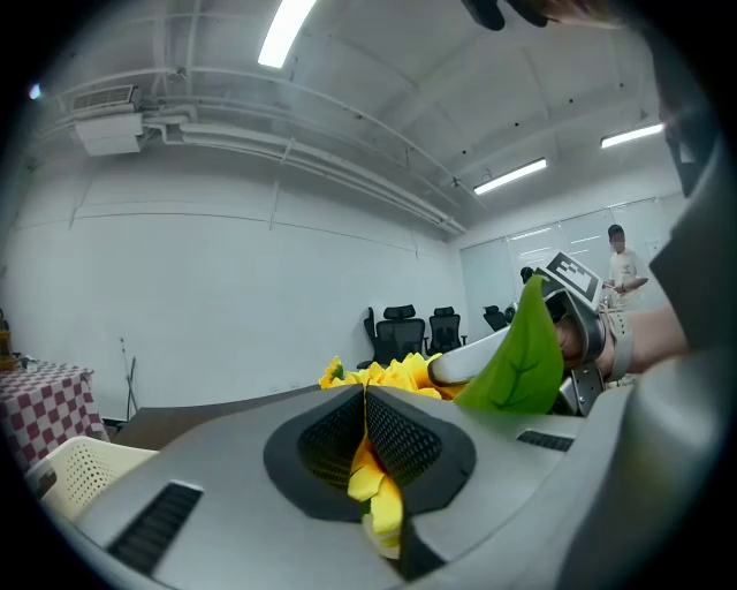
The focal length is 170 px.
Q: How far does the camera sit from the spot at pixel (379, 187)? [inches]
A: 78.3 in.
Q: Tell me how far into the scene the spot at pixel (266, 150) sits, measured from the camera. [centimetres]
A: 123.8 cm.
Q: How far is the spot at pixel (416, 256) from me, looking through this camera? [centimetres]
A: 291.7 cm.
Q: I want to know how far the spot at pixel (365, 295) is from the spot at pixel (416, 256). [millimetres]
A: 1315 mm.
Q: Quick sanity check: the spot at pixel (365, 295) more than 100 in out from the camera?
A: No.
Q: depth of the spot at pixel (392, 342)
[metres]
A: 1.687 m.
